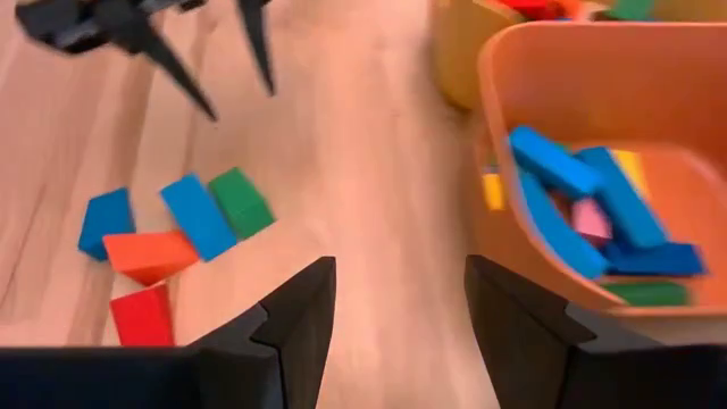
Input: Along the gripper's forward direction, how far do the fingertips have left to the red block at (140, 310) (cm)?
Output: The red block at (140, 310) is 10.5 centimeters ahead.
Input: How deep is the green block at (241, 200) relative to the fingertips, in the gripper's pointing direction (cm)?
Output: Estimated 17.1 centimeters.
Input: Which direction, left or right, aligns the end effector with the blue block at (190, 202)?
Output: left
Input: Estimate the left/right move needed to align the gripper with the green block at (241, 200). (in cm)
Output: Just about 10.7 centimeters to the left.
Input: What's the image-vertical offset of the red block at (140, 310) from the gripper's line in the wrist camera (cm)?
Output: Shift 9.3 centimeters down to line up.
